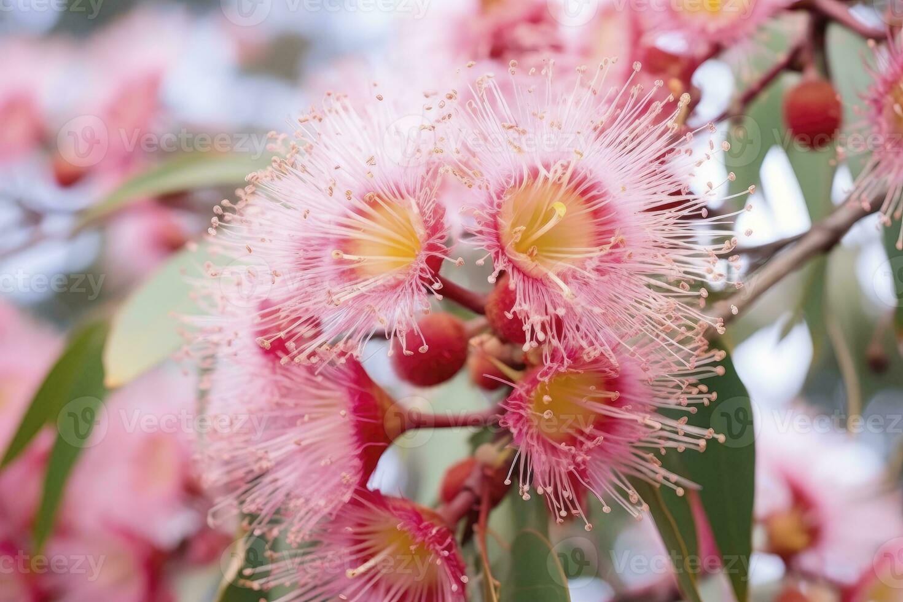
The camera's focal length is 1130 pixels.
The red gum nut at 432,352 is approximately 10 mm in width.
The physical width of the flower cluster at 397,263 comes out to 72 mm.
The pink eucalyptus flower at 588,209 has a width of 39 mm.
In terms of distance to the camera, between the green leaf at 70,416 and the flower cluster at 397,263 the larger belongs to the green leaf.
